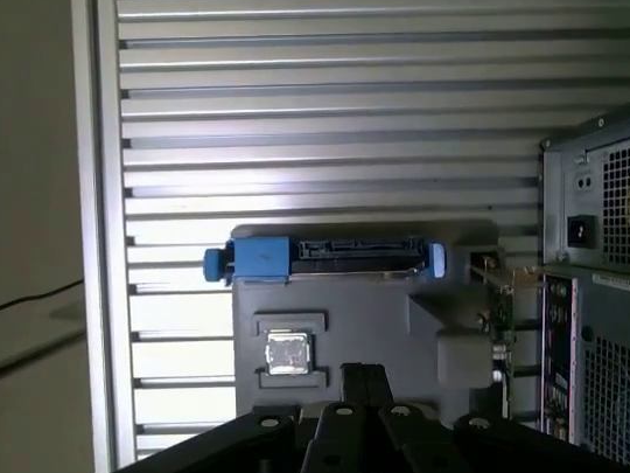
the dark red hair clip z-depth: not in the image
